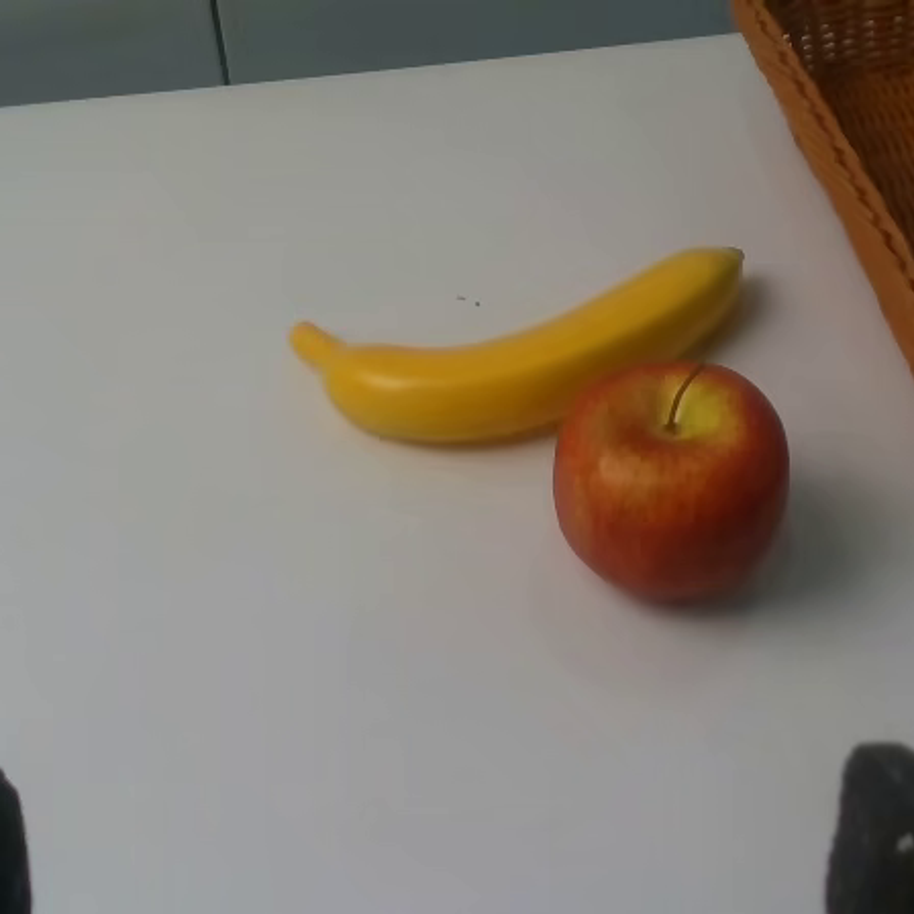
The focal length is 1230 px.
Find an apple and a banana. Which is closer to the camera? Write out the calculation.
Apple: at (672, 449), depth ≈ 40.2 cm
Banana: at (509, 386), depth ≈ 47.8 cm
Depths: 40.2 < 47.8
Closer: apple
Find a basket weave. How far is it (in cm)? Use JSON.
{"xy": [902, 92], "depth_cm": 59.4}
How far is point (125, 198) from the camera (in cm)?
60.4
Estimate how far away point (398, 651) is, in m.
0.436
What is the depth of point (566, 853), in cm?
38.5
